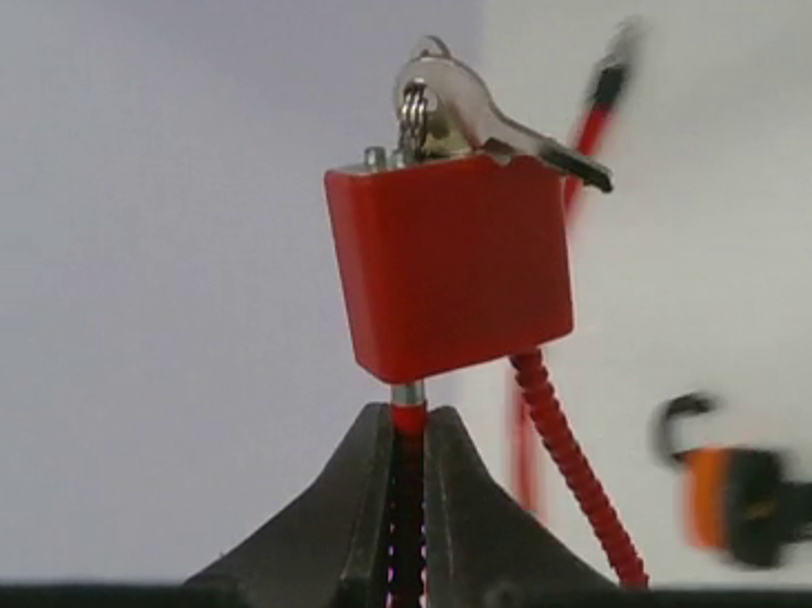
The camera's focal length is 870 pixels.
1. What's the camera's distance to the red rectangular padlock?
0.122 m.
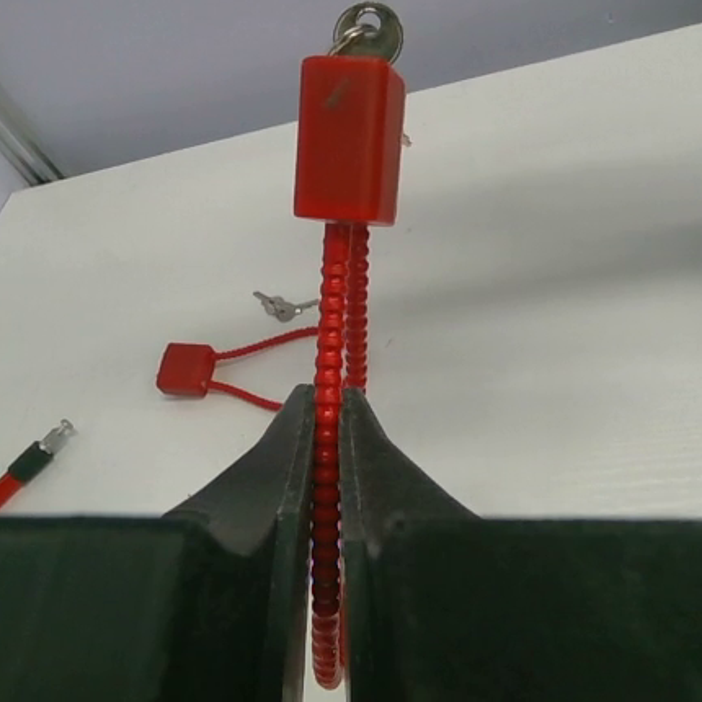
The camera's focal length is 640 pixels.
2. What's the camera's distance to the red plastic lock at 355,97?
0.117 m.
